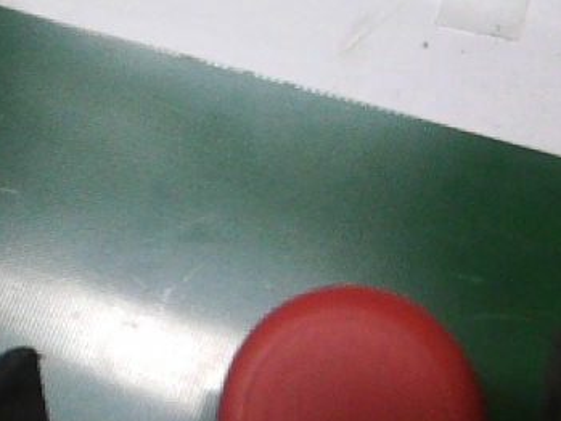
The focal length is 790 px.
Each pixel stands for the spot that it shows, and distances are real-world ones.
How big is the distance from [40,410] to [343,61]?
0.651 ft

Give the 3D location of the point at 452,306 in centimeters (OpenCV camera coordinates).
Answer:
(4.1, 2.3, 18.7)

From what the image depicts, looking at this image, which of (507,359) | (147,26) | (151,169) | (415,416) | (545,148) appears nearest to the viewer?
(415,416)

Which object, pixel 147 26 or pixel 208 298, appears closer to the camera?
pixel 208 298

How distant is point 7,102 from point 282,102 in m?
0.075

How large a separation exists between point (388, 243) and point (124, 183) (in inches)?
2.73

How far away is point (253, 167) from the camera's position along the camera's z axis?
202 millimetres

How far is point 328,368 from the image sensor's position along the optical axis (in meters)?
0.122

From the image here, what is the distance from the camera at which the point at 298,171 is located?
0.201m

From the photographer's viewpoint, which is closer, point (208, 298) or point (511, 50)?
point (208, 298)

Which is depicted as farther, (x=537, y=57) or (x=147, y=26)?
(x=147, y=26)

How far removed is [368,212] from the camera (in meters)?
0.196

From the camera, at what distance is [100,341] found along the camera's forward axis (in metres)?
0.195

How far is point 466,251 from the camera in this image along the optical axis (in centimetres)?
19.1

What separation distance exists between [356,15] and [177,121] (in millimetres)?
107

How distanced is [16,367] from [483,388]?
113 millimetres

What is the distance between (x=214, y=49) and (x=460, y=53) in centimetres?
8.9

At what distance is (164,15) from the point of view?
0.969 feet

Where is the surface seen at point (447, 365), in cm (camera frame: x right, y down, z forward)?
(2.5, 2.4, 12.1)

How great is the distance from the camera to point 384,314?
12.5 cm

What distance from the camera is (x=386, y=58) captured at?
281 millimetres

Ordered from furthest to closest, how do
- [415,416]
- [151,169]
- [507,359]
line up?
[151,169] > [507,359] > [415,416]

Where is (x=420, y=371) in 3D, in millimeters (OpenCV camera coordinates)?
(21, 24, 120)
